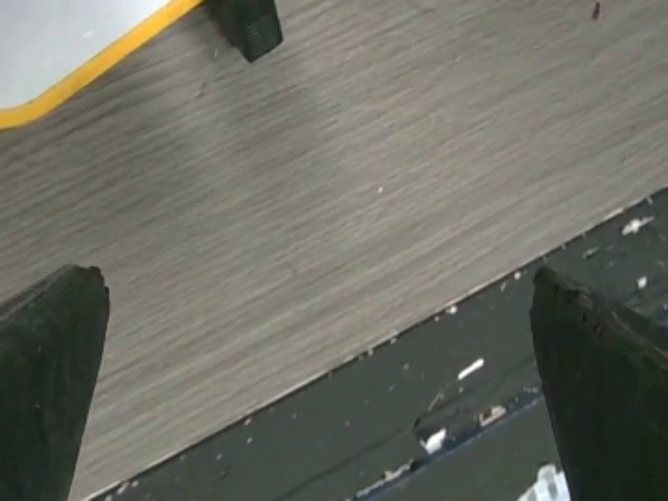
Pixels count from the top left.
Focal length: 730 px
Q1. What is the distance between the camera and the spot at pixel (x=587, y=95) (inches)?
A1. 11.1 inches

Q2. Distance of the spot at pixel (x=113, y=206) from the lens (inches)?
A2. 9.0 inches

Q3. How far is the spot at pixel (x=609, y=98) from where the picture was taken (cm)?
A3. 28.5 centimeters

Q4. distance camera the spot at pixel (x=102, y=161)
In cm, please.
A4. 22.3 centimeters

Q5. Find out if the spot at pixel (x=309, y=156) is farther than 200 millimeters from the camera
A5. yes

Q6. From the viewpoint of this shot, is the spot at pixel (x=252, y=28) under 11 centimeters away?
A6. no

